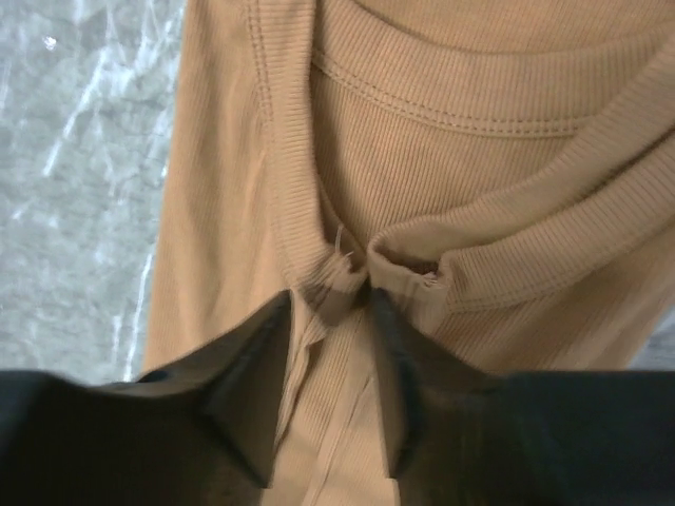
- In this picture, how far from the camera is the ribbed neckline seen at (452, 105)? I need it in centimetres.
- It's 13.3 cm away.
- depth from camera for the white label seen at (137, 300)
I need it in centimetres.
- I can't answer that: there isn't a white label in the photo.
